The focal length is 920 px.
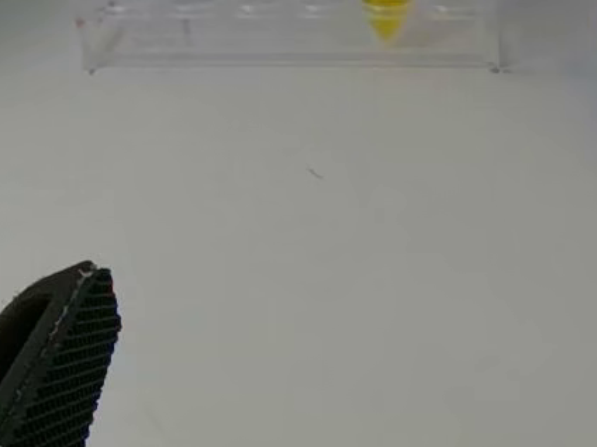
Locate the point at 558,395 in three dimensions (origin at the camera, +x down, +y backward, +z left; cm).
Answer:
(5.9, -30.1, -8.8)

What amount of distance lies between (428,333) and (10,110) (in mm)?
283

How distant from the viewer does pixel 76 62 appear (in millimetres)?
557

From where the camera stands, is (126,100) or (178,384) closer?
(178,384)

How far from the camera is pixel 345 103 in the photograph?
0.495m

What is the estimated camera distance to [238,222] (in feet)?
1.325

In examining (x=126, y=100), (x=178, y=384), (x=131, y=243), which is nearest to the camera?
(x=178, y=384)

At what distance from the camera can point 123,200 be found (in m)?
0.425

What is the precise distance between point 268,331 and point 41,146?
0.621 ft

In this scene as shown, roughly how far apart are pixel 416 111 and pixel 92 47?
0.193 metres

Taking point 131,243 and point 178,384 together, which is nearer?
point 178,384

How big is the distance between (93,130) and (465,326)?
237mm

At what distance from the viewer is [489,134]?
46.0 cm

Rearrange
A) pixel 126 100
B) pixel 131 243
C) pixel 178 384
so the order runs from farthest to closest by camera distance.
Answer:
pixel 126 100
pixel 131 243
pixel 178 384

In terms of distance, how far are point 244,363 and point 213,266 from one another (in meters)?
0.061

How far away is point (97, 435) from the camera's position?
0.299m

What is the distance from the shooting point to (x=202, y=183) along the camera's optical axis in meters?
0.434

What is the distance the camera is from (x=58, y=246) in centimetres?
39.5

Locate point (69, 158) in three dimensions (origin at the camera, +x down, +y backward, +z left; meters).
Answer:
(-0.030, -0.461, 0.109)

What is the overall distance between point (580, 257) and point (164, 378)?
0.173 m

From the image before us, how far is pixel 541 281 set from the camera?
355 mm

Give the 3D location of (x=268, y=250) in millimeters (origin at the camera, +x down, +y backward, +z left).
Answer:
(12, -384, 12)
